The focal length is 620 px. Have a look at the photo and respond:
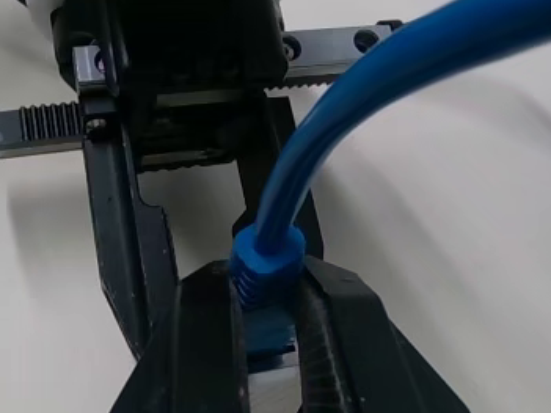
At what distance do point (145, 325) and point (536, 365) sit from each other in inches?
4.30

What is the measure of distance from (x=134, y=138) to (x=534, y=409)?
0.12 meters

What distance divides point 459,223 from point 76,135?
0.12 meters

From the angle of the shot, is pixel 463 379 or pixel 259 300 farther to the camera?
pixel 463 379

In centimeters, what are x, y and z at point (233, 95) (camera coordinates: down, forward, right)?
(-2.3, 12.7, -0.9)

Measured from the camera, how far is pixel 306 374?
0.260ft

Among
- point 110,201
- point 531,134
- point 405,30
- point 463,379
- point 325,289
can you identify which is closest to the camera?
point 405,30

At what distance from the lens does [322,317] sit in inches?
2.99

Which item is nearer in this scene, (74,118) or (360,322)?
(360,322)

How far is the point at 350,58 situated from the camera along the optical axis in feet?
0.48

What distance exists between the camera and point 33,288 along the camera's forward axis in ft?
0.52

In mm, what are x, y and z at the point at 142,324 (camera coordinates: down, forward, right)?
(21, 110, -24)

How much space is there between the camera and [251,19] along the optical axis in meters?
0.12

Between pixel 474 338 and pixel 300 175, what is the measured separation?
0.12 meters

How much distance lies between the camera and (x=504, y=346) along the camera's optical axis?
0.17 metres

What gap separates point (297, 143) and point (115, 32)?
0.07 metres

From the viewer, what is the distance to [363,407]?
0.06m

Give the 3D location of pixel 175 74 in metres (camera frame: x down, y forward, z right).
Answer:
(-0.025, 0.119, -0.019)

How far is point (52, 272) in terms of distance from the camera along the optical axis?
0.16 m

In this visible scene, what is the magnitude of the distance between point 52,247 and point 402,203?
10.6 cm

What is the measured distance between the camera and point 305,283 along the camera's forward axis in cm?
8.4

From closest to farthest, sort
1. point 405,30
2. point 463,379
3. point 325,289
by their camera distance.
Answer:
1. point 405,30
2. point 325,289
3. point 463,379

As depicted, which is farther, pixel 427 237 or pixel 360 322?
pixel 427 237
